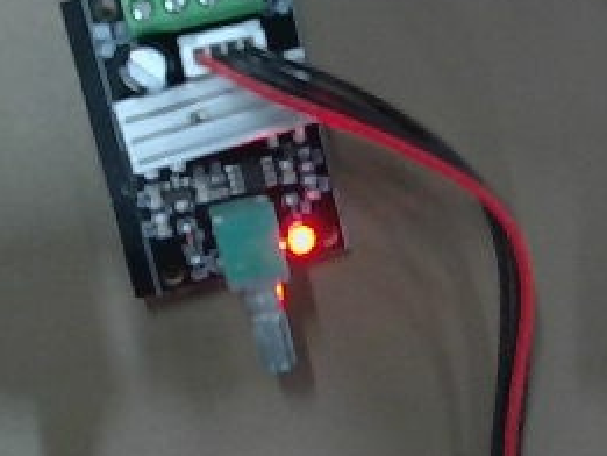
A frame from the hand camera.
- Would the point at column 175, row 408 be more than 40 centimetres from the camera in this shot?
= no
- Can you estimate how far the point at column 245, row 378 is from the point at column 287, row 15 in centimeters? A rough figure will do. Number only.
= 6
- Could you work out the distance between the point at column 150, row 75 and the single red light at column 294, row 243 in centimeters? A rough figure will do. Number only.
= 4
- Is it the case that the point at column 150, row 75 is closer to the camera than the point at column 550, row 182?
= yes
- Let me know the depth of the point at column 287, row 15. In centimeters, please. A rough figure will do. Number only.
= 17
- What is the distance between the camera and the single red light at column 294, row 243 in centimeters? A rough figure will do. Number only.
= 18
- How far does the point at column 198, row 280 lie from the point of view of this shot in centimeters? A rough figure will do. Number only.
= 17
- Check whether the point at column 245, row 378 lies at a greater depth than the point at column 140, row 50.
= yes
